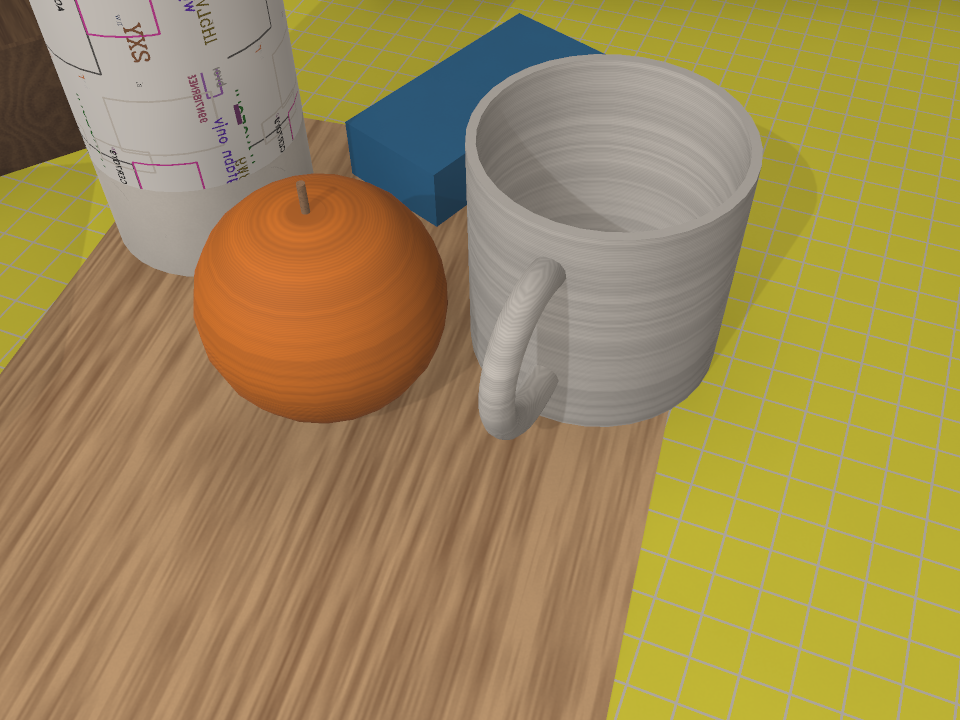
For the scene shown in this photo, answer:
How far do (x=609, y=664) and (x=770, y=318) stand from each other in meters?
0.141

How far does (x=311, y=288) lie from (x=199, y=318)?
0.041 metres

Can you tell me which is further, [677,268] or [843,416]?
[843,416]

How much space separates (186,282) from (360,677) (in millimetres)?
165

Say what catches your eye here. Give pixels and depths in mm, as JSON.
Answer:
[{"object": "mug", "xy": [605, 287], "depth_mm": 272}]

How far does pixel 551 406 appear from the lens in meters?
0.318

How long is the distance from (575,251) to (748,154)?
0.063 meters

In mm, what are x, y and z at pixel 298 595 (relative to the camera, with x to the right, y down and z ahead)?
(-51, 66, 285)

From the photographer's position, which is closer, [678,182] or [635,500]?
[635,500]

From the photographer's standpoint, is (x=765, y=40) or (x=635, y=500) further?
(x=765, y=40)

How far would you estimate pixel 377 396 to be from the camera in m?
0.294

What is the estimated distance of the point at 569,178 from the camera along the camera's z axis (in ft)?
1.133

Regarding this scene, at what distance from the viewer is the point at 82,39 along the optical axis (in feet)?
0.966

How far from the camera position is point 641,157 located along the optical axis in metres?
0.335

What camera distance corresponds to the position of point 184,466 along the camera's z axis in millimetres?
313

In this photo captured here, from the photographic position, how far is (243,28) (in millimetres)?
306

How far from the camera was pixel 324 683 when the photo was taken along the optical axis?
10.56 inches

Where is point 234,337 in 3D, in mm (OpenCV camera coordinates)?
(-68, -6, 280)
